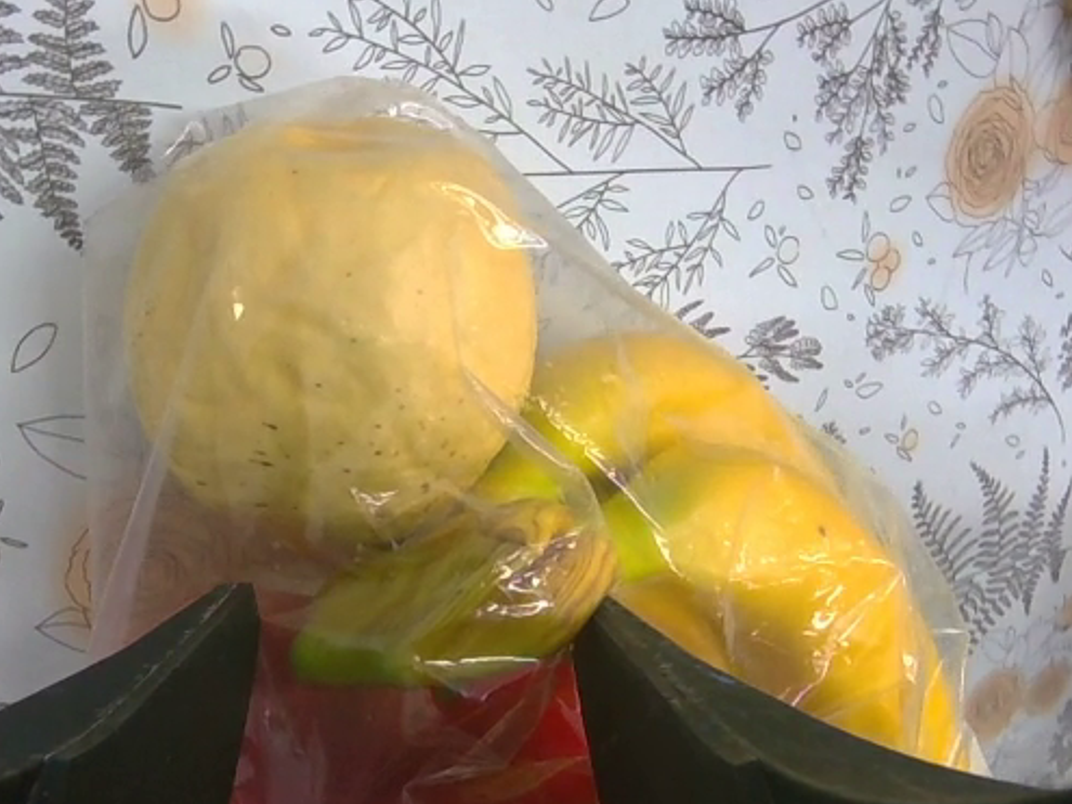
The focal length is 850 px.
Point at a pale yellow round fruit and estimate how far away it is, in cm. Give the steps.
Location: (332, 289)
Endpoints: (319, 125), (344, 547)
Span in pixels = sqrt((344 - 319)^2 + (547 - 125)^2) = 423 px
True span ≈ 7.1 cm
Distance = focal length * true span / span in pixels = 850 * 7.1 / 423 = 14.3 cm
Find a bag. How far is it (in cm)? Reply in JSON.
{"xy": [384, 402], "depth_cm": 13.4}
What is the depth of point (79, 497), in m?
0.185
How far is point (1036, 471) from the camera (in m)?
0.328
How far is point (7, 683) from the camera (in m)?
0.191
